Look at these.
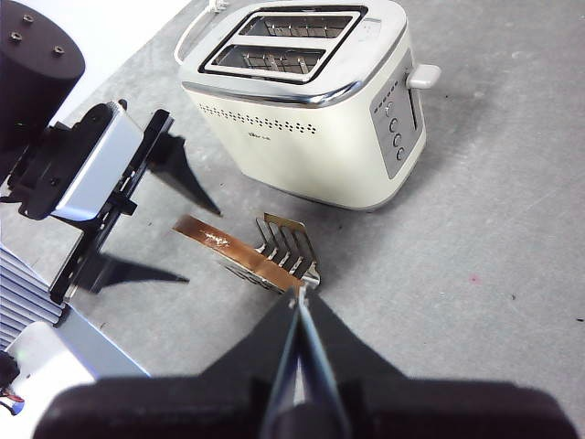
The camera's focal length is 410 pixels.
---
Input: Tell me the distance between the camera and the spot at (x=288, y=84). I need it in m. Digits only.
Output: 0.376
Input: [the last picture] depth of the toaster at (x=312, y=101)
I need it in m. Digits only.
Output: 0.357
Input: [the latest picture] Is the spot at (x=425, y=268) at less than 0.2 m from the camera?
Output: no
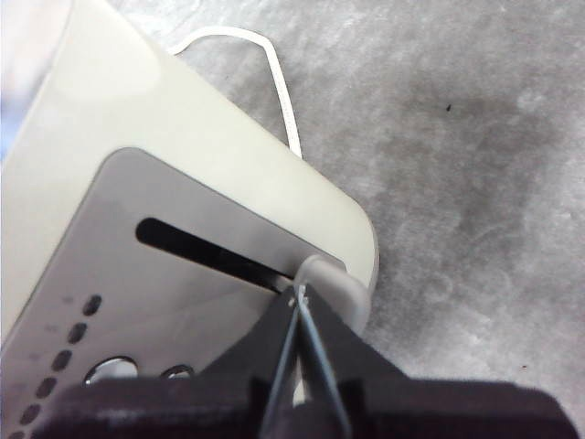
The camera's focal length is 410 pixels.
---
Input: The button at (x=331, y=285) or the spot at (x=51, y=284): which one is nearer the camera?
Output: spot at (x=51, y=284)
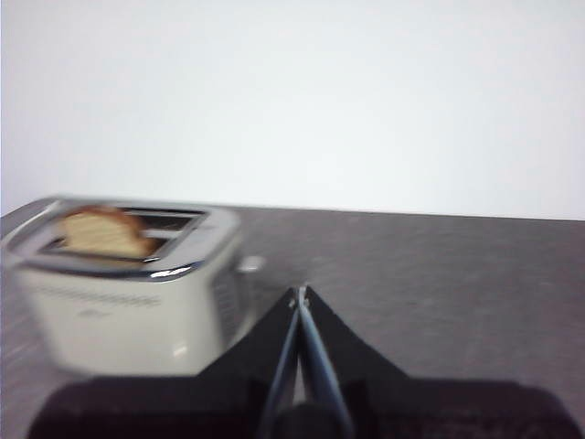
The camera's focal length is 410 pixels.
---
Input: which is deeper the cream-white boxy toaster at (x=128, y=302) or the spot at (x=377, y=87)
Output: spot at (x=377, y=87)
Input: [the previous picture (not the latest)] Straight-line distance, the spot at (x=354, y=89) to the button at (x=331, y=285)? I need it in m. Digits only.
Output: 0.165
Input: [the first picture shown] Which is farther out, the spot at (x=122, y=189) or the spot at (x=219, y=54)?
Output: spot at (x=219, y=54)
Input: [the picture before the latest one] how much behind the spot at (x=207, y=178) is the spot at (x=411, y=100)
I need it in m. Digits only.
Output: 0.123
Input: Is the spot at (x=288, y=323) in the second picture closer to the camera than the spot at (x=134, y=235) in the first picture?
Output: yes
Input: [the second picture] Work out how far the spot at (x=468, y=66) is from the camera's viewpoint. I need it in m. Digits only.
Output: 0.219
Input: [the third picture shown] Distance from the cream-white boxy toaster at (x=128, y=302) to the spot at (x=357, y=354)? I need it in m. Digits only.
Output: 0.400
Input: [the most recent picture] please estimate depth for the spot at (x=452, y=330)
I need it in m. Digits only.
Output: 0.539
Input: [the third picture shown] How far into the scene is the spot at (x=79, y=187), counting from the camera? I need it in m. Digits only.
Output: 1.052
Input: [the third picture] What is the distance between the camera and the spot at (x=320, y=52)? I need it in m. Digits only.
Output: 0.744
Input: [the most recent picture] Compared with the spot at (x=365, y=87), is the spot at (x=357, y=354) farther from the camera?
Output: no
